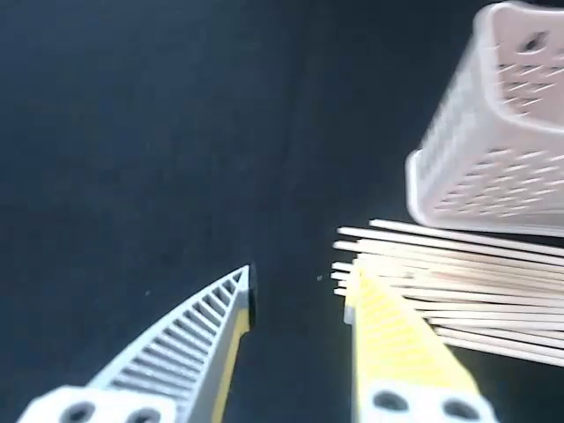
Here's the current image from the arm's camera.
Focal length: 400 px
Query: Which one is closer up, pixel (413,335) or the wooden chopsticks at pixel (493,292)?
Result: pixel (413,335)
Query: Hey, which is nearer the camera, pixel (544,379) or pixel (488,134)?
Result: pixel (488,134)
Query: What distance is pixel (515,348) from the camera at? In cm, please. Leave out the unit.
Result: 28.8
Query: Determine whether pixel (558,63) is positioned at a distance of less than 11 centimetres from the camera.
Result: Nope.
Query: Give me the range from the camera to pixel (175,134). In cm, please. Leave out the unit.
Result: 36.7
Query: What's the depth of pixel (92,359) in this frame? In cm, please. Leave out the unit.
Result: 30.7
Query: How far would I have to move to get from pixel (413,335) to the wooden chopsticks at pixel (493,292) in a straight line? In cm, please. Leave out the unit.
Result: 24.3
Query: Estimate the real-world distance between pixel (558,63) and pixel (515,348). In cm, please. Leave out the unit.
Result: 19.5
